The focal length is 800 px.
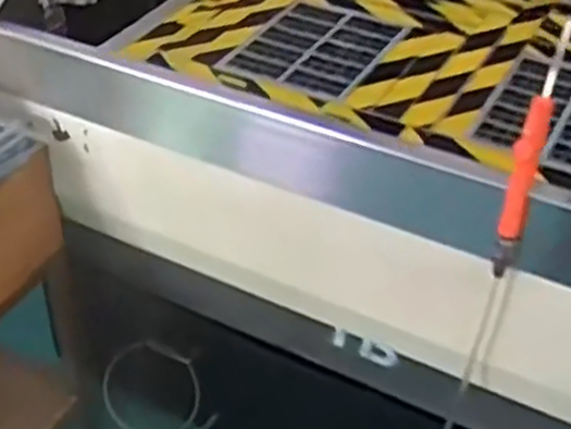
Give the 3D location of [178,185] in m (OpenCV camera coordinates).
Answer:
(-0.154, -0.039, 1.130)

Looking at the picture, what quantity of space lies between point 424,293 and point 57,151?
1.870 feet

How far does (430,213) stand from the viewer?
0.937 meters

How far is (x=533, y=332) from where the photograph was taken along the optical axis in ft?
3.136

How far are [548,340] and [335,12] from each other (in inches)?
25.76

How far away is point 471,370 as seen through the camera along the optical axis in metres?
1.028

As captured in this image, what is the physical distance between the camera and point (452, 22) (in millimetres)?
1339

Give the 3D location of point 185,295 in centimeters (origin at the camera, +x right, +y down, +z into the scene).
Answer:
(-18.1, 14.5, 140.2)

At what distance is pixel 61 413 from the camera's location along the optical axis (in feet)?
4.744

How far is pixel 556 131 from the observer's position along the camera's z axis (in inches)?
43.35

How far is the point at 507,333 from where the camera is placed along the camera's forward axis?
3.190 ft

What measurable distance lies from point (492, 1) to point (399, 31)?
0.202 metres

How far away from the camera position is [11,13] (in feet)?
3.680

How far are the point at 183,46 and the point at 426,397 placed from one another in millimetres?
642

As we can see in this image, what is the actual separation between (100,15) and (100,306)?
54.4cm

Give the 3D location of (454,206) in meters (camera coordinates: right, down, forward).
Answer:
(0.182, -0.006, 0.911)

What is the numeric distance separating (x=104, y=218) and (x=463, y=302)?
57.1 centimetres

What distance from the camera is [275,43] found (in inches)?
49.66
